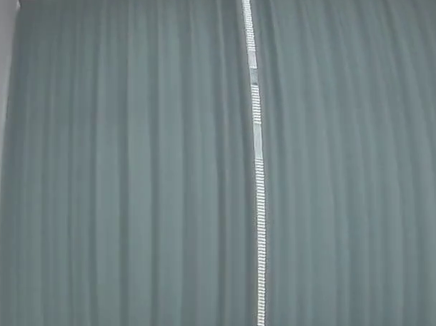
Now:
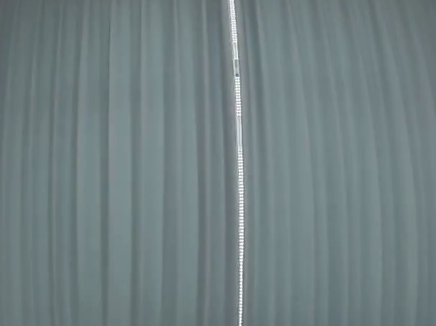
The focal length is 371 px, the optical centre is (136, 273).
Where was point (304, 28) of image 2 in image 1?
[320, 36]
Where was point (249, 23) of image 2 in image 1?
[264, 32]
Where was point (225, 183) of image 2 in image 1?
[244, 193]
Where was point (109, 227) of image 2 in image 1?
[128, 238]
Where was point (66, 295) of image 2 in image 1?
[86, 306]
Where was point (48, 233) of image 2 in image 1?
[68, 244]
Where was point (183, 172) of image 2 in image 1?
[202, 183]
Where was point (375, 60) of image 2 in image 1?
[392, 66]
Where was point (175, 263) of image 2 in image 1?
[195, 273]
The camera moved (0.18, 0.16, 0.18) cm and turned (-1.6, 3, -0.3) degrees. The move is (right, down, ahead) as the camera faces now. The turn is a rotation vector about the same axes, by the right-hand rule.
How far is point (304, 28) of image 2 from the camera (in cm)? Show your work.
In image 1: (320, 36)
Lens distortion: too large to triangulate
Depth by eye ≈ 182.3 cm
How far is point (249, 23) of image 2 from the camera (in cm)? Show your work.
In image 1: (264, 32)
Lens distortion: too large to triangulate
Depth by eye ≈ 188.7 cm
